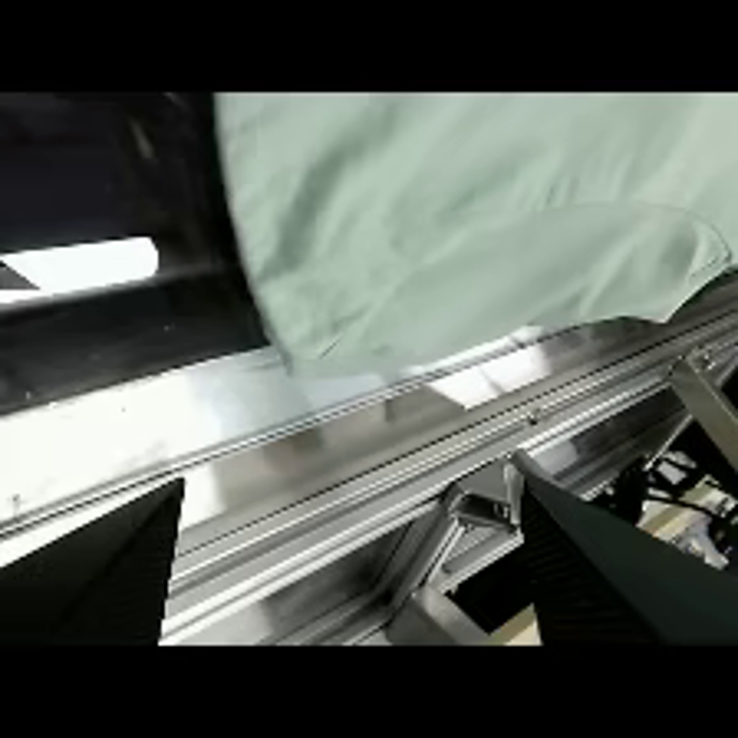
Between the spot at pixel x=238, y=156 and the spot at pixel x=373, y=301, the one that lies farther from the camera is the spot at pixel x=373, y=301.
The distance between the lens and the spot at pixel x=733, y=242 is 414mm.
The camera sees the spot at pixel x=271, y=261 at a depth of 206mm.
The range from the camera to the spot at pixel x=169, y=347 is 204mm.
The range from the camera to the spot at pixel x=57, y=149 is 154mm.
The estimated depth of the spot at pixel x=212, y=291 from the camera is 204mm.
